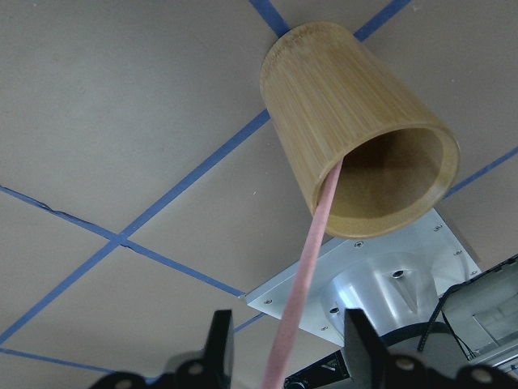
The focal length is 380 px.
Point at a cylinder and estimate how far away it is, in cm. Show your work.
Location: (337, 104)
Endpoints: (298, 181), (398, 80)
Apparent size = sqrt((398 - 298)**2 + (181 - 80)**2) = 142 px
True size ~ 7.5 cm
Distance from the camera = focal length * true size / apparent size = 380 * 7.5 / 142 = 20.1 cm
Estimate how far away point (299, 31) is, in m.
0.253
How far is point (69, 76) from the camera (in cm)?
24.7
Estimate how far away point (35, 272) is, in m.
0.368
